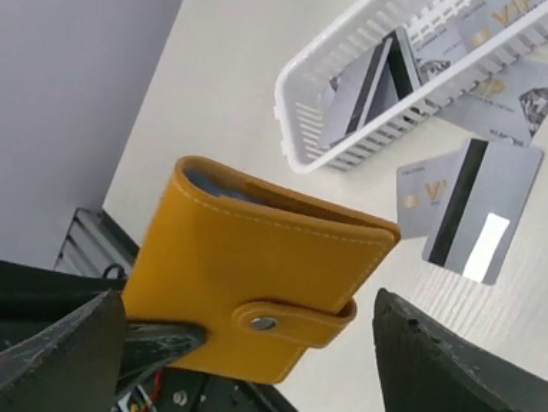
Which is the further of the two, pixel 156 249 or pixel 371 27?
pixel 371 27

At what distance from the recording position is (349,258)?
175mm

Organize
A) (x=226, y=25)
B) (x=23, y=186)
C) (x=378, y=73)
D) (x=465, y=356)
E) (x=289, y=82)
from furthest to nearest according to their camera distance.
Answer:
(x=23, y=186) > (x=226, y=25) > (x=289, y=82) > (x=378, y=73) > (x=465, y=356)

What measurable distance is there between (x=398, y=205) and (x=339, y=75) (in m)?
0.13

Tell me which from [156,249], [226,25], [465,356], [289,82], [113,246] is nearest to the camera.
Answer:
[465,356]

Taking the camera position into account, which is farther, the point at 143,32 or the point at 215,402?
the point at 143,32

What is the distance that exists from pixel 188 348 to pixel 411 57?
0.963ft

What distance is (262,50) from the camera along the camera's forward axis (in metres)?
0.56

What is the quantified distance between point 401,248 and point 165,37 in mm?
537

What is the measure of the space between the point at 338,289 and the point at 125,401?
1.587ft

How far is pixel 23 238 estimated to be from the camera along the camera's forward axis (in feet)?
2.54

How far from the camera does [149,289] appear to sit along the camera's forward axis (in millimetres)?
185

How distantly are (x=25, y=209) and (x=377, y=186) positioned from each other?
544mm

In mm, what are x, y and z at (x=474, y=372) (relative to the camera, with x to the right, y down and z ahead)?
(33, 27, 91)

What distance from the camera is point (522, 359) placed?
0.31 metres

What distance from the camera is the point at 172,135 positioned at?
65.4cm

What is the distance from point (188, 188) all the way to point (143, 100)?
0.69 metres

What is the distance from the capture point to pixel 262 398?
45.2cm

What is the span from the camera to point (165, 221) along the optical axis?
16.4cm

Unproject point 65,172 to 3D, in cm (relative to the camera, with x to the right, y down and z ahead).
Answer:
(-29.1, -4.7, 77.7)

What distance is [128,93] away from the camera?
2.590 feet

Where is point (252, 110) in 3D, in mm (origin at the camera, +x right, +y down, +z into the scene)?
(-21, -92, 551)
